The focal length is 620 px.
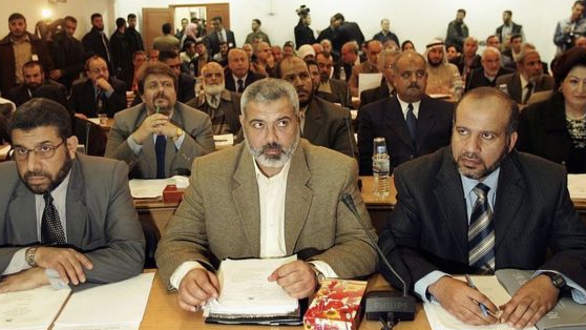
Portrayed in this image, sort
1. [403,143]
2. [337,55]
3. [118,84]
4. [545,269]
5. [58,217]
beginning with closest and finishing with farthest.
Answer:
1. [545,269]
2. [58,217]
3. [403,143]
4. [118,84]
5. [337,55]

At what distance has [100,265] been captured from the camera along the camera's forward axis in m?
2.07

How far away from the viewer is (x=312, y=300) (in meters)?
1.87

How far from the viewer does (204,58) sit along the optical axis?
1182 cm

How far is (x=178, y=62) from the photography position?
7056 mm

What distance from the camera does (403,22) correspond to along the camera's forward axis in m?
14.7

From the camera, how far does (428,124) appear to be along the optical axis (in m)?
4.15

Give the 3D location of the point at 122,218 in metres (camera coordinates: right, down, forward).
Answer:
(-0.65, 0.20, 2.35)

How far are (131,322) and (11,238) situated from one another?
84cm

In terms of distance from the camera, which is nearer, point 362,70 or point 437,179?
point 437,179

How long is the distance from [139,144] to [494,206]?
90.9 inches

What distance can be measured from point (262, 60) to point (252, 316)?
769 centimetres

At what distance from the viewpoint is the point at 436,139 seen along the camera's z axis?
413cm

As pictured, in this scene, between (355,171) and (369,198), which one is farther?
(369,198)

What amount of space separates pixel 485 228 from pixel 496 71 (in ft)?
19.4

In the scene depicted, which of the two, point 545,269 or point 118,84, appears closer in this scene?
point 545,269

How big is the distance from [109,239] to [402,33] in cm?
1324

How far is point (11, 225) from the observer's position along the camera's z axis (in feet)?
7.68

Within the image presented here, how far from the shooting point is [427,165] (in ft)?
7.53

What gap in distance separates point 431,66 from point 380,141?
4.82m

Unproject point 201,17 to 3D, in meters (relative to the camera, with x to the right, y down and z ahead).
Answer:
(-2.14, -3.44, 14.46)

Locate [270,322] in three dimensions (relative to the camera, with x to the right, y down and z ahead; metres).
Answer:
(-0.06, 0.45, 1.75)

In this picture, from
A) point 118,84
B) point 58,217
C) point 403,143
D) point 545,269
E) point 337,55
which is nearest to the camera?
point 545,269
